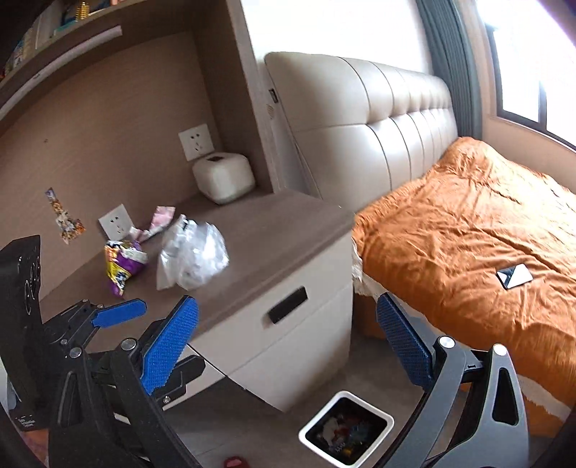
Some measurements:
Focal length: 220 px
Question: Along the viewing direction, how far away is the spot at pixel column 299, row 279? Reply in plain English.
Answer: 34.3 centimetres or so.

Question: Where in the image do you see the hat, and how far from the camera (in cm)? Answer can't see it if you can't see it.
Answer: can't see it

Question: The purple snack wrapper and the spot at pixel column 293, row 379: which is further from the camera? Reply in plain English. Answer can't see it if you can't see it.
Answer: That's the spot at pixel column 293, row 379.

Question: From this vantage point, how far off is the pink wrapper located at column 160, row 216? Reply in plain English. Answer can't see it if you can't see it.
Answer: I'd estimate 41.3 centimetres.

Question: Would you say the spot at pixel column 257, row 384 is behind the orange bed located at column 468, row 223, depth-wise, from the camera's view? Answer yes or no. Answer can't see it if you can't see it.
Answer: No.

